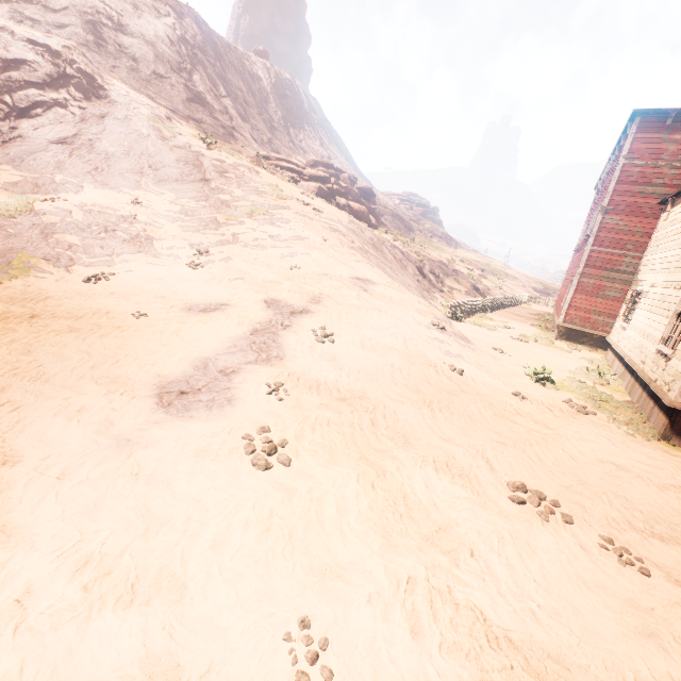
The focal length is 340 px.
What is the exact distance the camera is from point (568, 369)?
13.1 m

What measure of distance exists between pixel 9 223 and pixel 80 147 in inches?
292

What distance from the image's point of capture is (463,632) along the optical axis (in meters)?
3.01

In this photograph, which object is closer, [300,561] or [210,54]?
[300,561]

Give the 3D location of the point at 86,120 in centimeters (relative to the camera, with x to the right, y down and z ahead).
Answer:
(-1262, -1093, 1694)

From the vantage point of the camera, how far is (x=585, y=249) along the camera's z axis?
17.4 metres

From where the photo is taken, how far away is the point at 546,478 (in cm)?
563

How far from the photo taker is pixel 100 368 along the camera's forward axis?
6.07 meters

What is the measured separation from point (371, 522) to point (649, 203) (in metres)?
20.4

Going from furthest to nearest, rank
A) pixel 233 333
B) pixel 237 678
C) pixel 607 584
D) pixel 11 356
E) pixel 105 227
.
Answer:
1. pixel 105 227
2. pixel 233 333
3. pixel 11 356
4. pixel 607 584
5. pixel 237 678

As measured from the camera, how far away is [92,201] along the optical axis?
503 inches

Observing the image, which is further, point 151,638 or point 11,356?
point 11,356

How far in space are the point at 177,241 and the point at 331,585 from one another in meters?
12.9

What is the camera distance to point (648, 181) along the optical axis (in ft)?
51.9

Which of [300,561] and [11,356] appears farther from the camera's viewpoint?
[11,356]

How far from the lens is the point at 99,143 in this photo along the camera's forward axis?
16188 mm

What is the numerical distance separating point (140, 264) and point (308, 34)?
89.3 metres

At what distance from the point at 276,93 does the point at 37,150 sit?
51.8 meters

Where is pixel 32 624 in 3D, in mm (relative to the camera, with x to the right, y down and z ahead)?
(-2251, 2072, 2488)

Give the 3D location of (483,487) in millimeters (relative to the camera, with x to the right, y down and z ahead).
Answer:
(2090, 2152, 4973)

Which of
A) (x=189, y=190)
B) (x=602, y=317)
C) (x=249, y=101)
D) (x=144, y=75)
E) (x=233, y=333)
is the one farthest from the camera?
(x=249, y=101)

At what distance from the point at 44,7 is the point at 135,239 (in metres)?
28.1

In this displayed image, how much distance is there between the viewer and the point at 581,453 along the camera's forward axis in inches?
269
